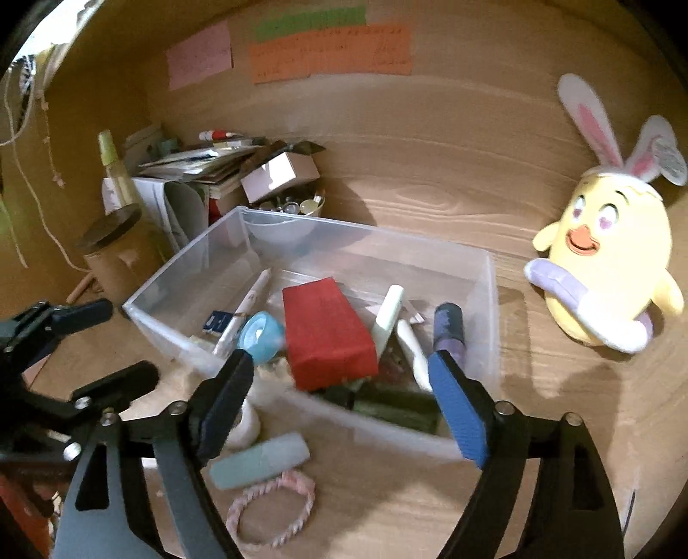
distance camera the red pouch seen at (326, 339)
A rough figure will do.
18 centimeters
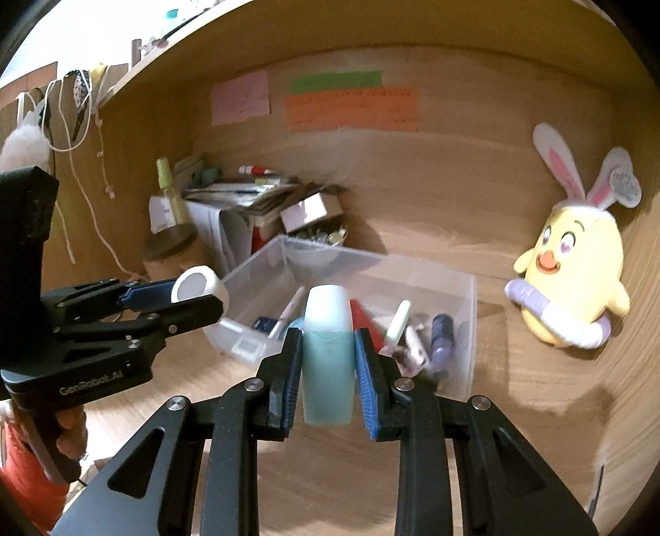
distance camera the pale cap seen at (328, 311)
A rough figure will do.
12 centimeters
